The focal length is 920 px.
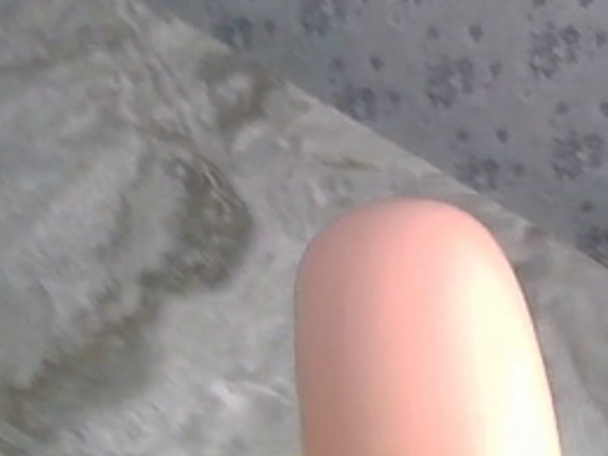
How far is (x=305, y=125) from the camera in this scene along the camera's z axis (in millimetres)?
655

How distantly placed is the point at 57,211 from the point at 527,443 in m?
0.472

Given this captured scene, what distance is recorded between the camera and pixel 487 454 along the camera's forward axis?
2.57 inches

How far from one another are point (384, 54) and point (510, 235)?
0.597 feet

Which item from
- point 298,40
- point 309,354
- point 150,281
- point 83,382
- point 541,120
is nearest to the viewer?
point 309,354

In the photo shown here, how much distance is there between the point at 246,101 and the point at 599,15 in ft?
0.859

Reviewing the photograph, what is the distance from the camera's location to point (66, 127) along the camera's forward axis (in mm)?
565

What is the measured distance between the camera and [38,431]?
0.417 metres

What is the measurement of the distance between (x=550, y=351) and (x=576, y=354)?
0.020 m

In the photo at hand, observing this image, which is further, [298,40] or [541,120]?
[298,40]

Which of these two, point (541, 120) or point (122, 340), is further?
point (541, 120)

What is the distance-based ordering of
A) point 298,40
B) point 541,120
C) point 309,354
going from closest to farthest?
point 309,354 < point 541,120 < point 298,40

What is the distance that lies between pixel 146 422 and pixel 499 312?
385 millimetres

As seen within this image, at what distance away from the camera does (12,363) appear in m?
0.437

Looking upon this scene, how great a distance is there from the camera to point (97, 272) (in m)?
0.492

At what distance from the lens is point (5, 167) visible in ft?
1.722

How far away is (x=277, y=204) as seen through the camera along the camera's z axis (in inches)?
22.91

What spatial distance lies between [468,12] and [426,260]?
0.638 meters

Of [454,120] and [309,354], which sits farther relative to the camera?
[454,120]

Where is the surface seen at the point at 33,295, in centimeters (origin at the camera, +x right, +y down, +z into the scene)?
(-12.9, 3.3, 46.9)

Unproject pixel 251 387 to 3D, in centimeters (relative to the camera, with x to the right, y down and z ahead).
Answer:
(-2.5, 8.0, 47.3)

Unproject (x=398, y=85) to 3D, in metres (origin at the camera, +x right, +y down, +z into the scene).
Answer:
(0.077, -0.115, 0.733)

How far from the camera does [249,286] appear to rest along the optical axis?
1.714 ft
